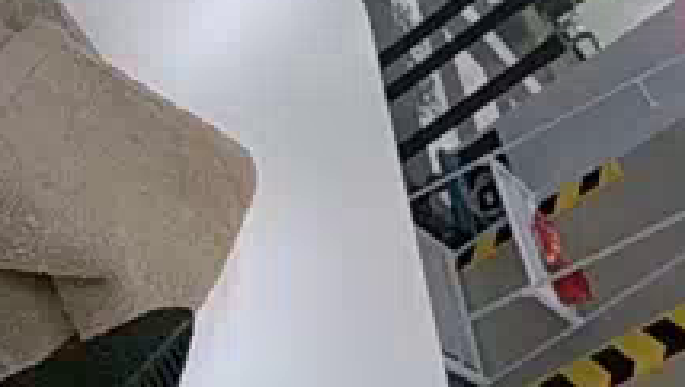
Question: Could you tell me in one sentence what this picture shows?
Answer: A beige cloth lies by a smooth white surface, with a grey floor, yellow-and-black striped tape and a red object in the blurry background.

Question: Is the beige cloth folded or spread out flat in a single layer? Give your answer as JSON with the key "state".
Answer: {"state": "folded"}

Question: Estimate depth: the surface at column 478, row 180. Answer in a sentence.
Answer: The surface at column 478, row 180 is at a depth of 2.8 m.

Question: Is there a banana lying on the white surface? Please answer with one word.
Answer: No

